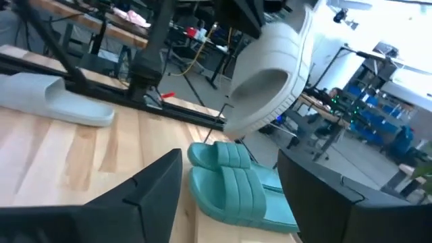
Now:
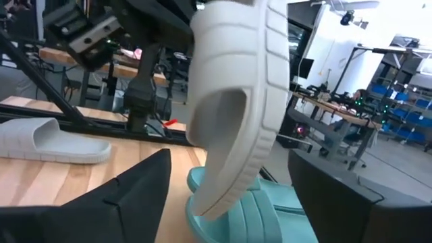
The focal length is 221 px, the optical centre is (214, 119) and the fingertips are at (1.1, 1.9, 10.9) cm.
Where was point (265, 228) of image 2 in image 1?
[254, 201]
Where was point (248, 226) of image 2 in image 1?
[241, 200]
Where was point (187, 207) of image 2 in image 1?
[190, 176]
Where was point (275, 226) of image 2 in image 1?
[262, 201]
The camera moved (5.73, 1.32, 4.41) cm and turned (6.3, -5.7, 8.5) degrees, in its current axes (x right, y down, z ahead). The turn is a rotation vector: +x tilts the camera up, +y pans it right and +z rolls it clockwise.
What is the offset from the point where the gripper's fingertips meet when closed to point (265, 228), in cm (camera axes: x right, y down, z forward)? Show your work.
Same point in image 1: (254, 201)
Lens distortion: small
Corrected for the turn = (254, 201) rotated by (-6.3, 5.7, -8.5) degrees = (294, 223)
Disparity in x = 294 - 265 = 29 px
Pixels from centre = 294 - 214 = 80 px
Depth = (focal length * move right - pixels from centre * move ahead) / disparity = (221 * 5.73 - 80 * 4.41) / 29 = (1266.33 - 352.8) / 29 = 913.53 / 29 = 31.5 cm
Right of the camera ~ 7.3 cm
Down from the camera ~ 15.8 cm
Offset = (right, down, depth) - fingertips = (7.3, 15.8, 31.5) - (1.1, 1.9, 10.9) = (6.2, 13.9, 20.6) cm
Between the fingers? no
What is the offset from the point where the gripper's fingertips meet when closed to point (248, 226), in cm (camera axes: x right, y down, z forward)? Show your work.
Same point in image 1: (241, 200)
Lens distortion: small
Corrected for the turn = (241, 200) rotated by (-6.3, 5.7, -8.5) degrees = (280, 224)
Disparity in x = 280 - 248 = 32 px
Pixels from centre = 280 - 214 = 66 px
Depth = (focal length * move right - pixels from centre * move ahead) / disparity = (221 * 5.73 - 66 * 4.41) / 32 = (1266.33 - 291.06) / 32 = 975.27 / 32 = 30.5 cm
Right of the camera ~ 4.6 cm
Down from the camera ~ 15.0 cm
Offset = (right, down, depth) - fingertips = (4.6, 15.0, 30.5) - (1.1, 1.9, 10.9) = (3.5, 13.1, 19.6) cm
Between the fingers? no
